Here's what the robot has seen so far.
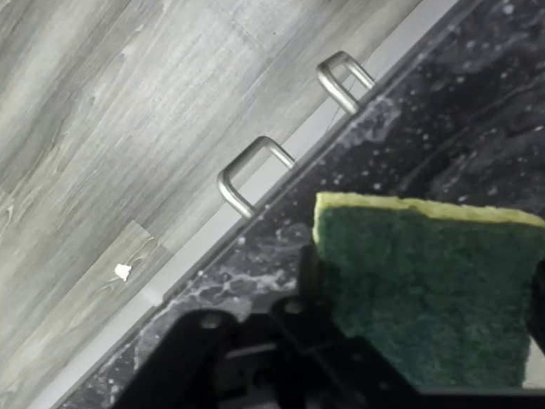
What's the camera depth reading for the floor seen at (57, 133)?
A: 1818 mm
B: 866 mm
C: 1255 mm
C: 1255 mm

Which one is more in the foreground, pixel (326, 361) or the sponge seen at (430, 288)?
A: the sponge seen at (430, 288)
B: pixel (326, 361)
B: pixel (326, 361)

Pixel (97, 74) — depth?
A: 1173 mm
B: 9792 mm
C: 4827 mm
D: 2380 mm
A: 1173 mm

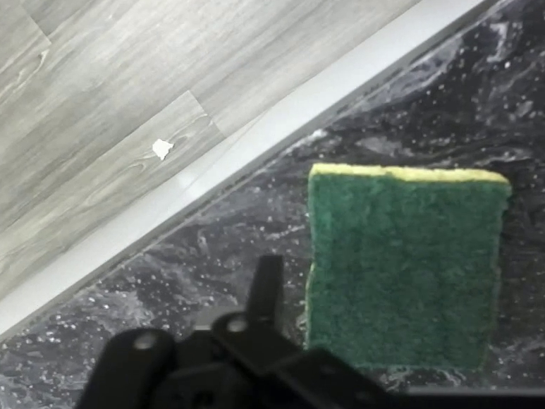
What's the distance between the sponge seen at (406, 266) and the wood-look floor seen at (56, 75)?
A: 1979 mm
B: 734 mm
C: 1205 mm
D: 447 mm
C: 1205 mm

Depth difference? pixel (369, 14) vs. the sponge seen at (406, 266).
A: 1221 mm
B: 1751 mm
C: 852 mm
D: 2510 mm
C: 852 mm

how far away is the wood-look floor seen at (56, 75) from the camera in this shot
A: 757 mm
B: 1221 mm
B: 1221 mm

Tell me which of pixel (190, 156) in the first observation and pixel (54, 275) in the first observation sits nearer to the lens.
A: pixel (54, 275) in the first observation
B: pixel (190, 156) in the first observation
B: pixel (190, 156) in the first observation

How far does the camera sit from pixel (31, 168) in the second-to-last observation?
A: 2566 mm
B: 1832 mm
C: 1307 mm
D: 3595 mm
C: 1307 mm

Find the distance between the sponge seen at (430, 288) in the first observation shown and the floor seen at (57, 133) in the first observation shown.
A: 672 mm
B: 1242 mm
B: 1242 mm

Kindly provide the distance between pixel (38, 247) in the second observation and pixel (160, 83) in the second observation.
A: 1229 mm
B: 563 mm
B: 563 mm

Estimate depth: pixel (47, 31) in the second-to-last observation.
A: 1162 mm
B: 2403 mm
A: 1162 mm

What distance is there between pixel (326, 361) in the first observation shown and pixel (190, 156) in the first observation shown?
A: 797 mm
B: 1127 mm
B: 1127 mm

